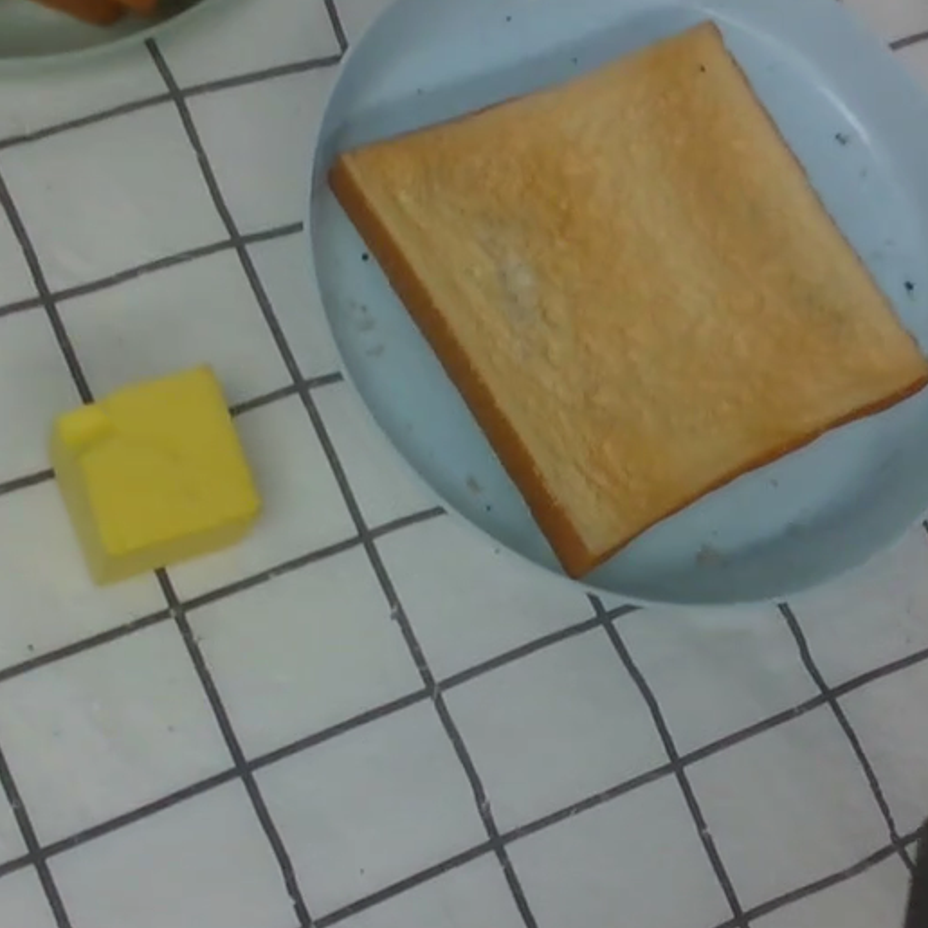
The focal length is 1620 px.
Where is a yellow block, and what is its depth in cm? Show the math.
Position in the image: (155, 478)
Endpoints: (123, 389), (183, 559)
Span in the image = sqrt((183 - 123)**2 + (559 - 389)**2) = 180 px
True span ~ 3.9 cm
Distance = focal length * true span / span in the image = 1620 * 3.9 / 180 = 35.1 cm
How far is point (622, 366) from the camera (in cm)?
38.9
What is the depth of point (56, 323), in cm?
38.0
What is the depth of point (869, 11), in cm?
46.2
